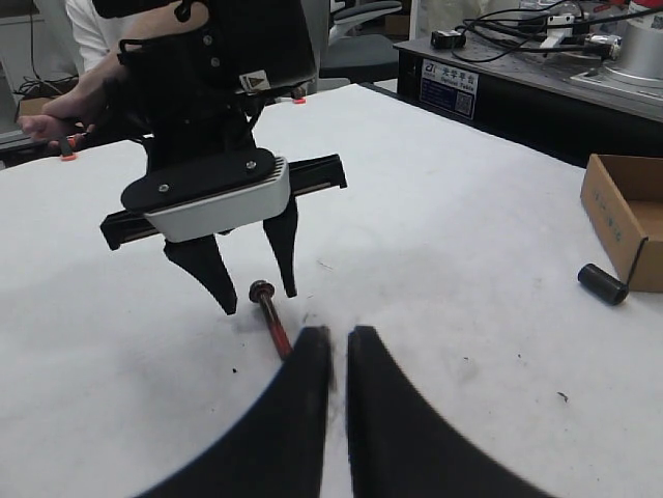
In the real world, how wide is the sleeve at pixel (603,283)? [millimeters]
Answer: Roughly 21 millimeters
Depth of the sleeve at pixel (603,283) from the viewer? [millimeters]
Answer: Roughly 390 millimeters
I'd like the distance from the camera to the box at pixel (622,233). [millimeters]
Answer: Roughly 413 millimeters
Quick one: depth of the bolt at pixel (271,325)? [millimeters]
Answer: Roughly 374 millimeters
